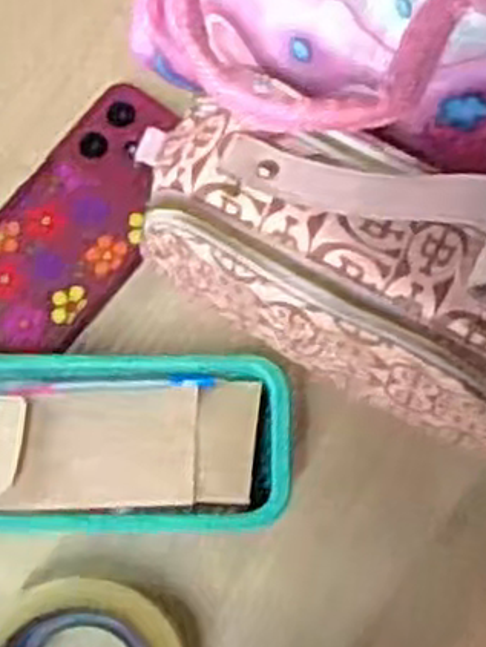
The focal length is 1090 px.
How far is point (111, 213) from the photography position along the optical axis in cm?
62.3

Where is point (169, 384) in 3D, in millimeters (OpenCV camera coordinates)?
(-38, 32, 566)

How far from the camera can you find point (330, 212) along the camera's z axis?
1.512ft

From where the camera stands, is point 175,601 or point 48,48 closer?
point 175,601

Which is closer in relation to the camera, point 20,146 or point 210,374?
point 210,374

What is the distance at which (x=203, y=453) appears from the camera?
54.8cm

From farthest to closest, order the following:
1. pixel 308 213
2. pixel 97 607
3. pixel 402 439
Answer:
pixel 402 439, pixel 97 607, pixel 308 213

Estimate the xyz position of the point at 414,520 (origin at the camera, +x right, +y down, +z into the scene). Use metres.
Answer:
(0.094, 0.107, 0.586)

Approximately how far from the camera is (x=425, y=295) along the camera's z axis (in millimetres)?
450

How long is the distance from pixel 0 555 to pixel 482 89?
34.4 centimetres

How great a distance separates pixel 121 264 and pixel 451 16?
248 millimetres

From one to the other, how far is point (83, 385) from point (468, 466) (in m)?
0.212

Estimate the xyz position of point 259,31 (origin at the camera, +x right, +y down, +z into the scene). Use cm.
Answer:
(0.7, -12.8, 49.3)

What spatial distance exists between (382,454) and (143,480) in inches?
5.36

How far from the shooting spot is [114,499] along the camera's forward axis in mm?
543

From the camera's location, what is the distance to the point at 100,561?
1.870ft

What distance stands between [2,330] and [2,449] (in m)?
0.080

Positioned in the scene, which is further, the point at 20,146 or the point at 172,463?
the point at 20,146

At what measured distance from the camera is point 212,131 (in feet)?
1.607

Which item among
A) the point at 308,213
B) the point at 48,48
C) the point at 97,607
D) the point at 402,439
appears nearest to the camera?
the point at 308,213

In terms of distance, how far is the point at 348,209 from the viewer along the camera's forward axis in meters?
0.461

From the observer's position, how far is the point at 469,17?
44.7 centimetres

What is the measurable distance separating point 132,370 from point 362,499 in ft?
0.471
